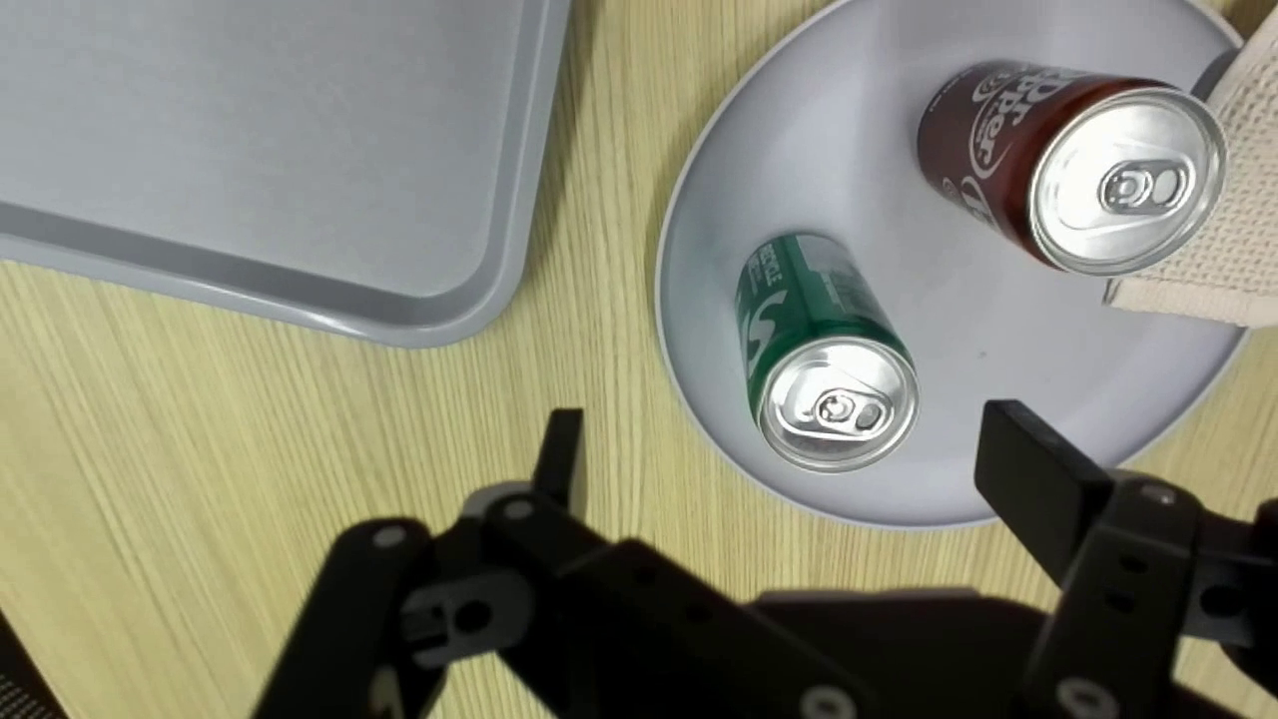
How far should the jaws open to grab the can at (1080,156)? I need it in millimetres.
57 mm
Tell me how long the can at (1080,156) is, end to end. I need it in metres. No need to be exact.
0.11 m
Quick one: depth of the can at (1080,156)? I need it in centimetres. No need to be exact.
21 cm
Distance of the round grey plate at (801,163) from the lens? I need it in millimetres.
310 mm
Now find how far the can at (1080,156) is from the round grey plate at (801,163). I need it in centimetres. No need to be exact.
12 cm
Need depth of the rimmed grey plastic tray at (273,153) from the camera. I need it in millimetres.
315 mm
